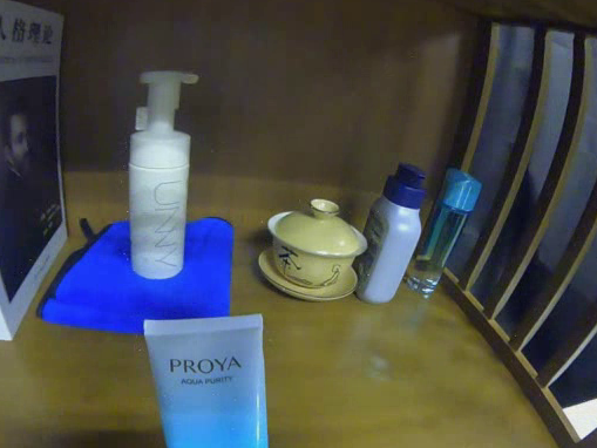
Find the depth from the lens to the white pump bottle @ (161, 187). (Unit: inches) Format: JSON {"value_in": 9.7}
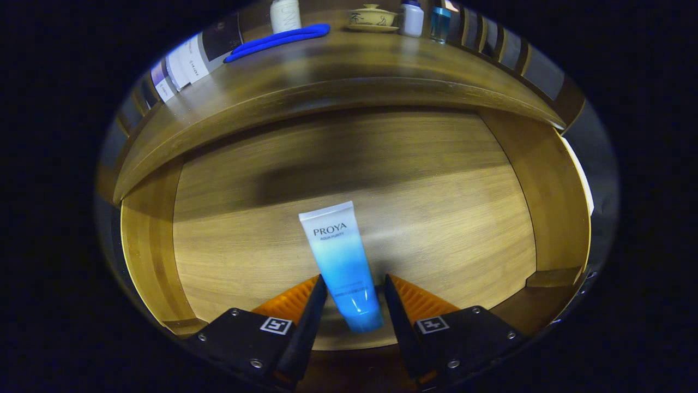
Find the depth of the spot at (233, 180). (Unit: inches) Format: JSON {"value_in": 6.8}
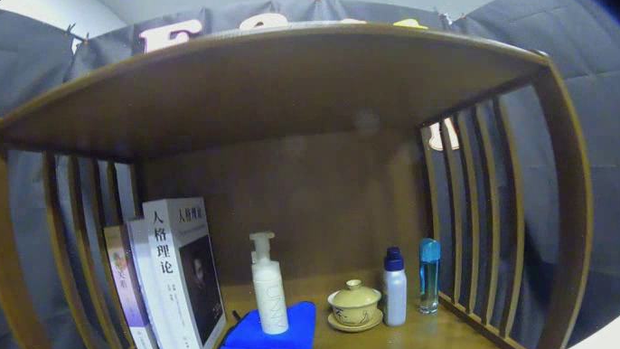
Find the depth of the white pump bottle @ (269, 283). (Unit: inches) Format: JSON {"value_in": 15.4}
